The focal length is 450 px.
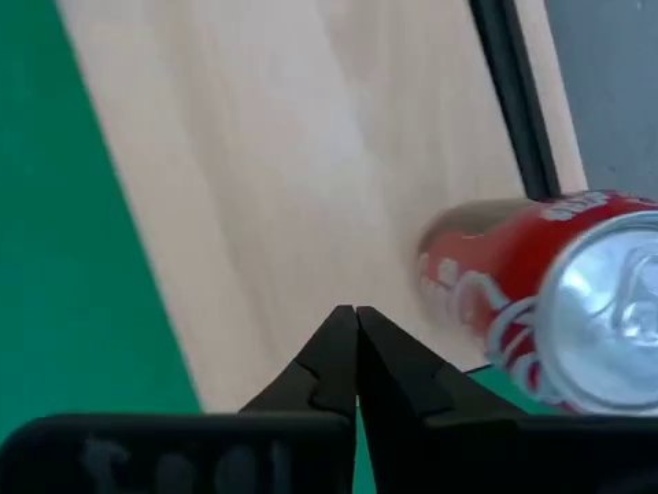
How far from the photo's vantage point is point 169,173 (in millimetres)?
221

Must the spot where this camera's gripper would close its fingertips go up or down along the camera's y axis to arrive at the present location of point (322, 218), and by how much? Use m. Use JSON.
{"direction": "up", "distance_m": 0.033}

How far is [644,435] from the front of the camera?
34 mm

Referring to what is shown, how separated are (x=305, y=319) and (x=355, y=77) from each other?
0.120 meters

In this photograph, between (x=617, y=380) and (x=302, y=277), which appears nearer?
(x=617, y=380)

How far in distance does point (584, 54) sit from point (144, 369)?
1200 millimetres

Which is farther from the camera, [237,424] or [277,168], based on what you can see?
[277,168]

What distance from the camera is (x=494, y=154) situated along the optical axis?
21.3 cm

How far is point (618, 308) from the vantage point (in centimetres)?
10.4

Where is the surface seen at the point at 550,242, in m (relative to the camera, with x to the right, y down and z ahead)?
(0.055, -0.001, 0.112)

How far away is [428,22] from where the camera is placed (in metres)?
0.210

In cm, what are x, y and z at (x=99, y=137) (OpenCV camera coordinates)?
(-14.2, -6.7, 26.8)

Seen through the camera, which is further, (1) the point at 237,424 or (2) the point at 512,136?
(2) the point at 512,136

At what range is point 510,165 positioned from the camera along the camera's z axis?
0.698 ft

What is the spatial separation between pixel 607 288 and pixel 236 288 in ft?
0.529

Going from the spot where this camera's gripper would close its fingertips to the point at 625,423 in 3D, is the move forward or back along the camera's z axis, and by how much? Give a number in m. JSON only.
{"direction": "back", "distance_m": 0.075}

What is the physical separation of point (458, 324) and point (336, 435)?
13.3 cm

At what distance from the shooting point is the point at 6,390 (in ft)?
0.892

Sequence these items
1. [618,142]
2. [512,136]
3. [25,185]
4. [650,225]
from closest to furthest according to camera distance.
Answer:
1. [650,225]
2. [512,136]
3. [25,185]
4. [618,142]

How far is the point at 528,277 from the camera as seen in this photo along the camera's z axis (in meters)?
0.114

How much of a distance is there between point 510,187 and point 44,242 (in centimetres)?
27.2

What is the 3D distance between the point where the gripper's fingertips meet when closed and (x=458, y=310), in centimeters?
5.9

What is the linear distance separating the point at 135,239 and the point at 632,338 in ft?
0.836

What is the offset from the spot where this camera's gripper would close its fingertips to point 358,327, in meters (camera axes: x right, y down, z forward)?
(-0.001, -0.003, -0.018)

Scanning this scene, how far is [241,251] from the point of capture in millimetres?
221

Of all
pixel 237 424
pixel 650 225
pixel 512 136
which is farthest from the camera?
pixel 512 136

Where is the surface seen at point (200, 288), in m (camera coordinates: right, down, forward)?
(-0.065, 0.021, 0.221)
